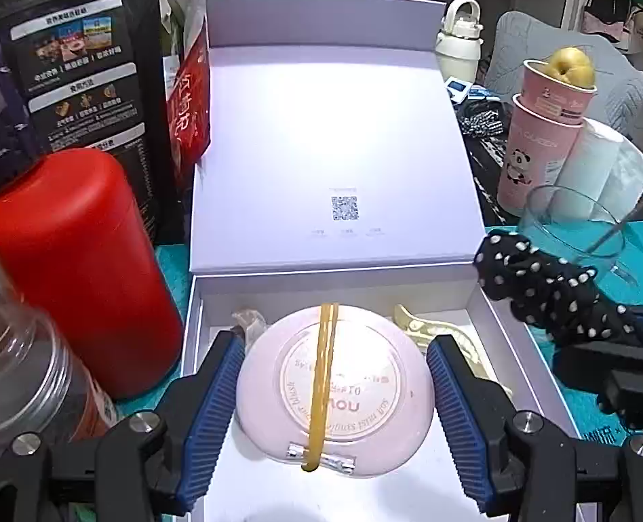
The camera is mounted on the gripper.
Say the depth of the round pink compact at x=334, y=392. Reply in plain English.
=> In this image, the depth of the round pink compact at x=334, y=392 is roughly 0.108 m.
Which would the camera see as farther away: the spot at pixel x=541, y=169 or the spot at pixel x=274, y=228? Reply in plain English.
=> Comparing how far the spot at pixel x=541, y=169 and the spot at pixel x=274, y=228 are from the camera, the farther is the spot at pixel x=541, y=169.
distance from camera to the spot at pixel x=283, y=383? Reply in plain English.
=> The distance between the camera and the spot at pixel x=283, y=383 comes out to 0.108 m.
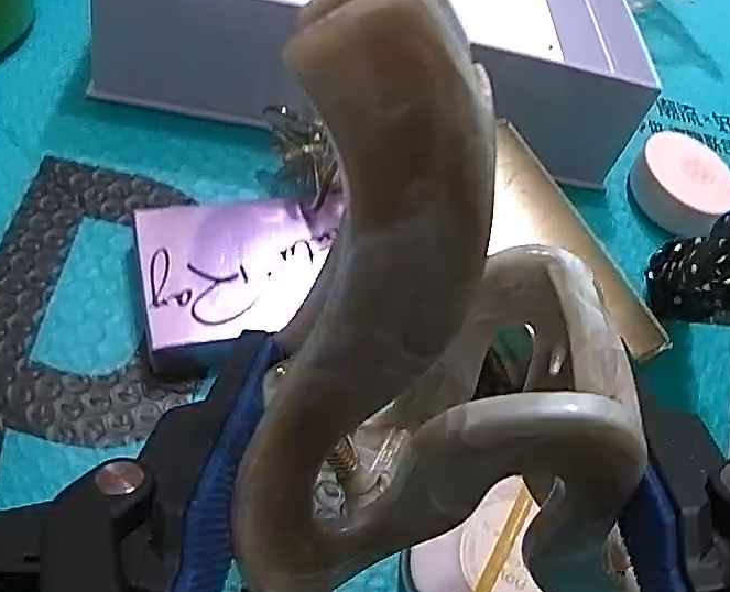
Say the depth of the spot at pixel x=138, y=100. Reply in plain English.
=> In this image, the depth of the spot at pixel x=138, y=100 is roughly 0.247 m.
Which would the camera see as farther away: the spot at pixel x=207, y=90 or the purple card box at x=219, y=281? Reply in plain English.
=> Comparing how far the spot at pixel x=207, y=90 and the purple card box at x=219, y=281 are from the camera, the farther is the spot at pixel x=207, y=90.
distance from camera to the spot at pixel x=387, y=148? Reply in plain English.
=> The distance between the camera and the spot at pixel x=387, y=148 comes out to 0.061 m.
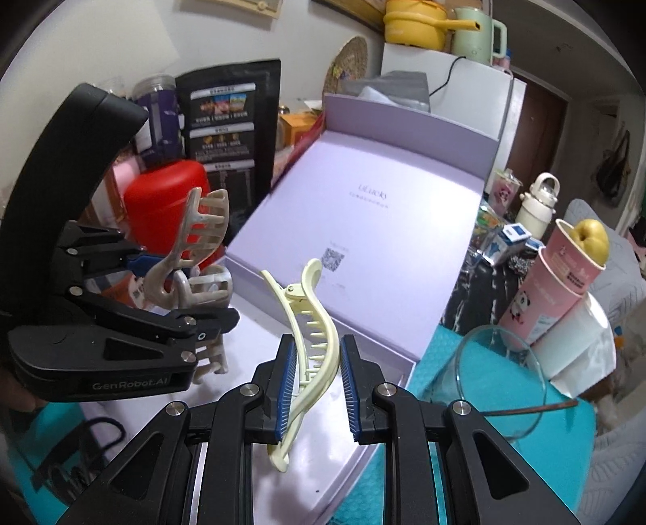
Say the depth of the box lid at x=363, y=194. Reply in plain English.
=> In this image, the depth of the box lid at x=363, y=194 is roughly 0.249 m.
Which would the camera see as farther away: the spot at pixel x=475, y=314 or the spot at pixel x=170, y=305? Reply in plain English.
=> Comparing how far the spot at pixel x=475, y=314 and the spot at pixel x=170, y=305 are from the camera, the farther is the spot at pixel x=475, y=314.
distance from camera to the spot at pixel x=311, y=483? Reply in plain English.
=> The distance between the camera and the spot at pixel x=311, y=483 comes out to 0.149 m.
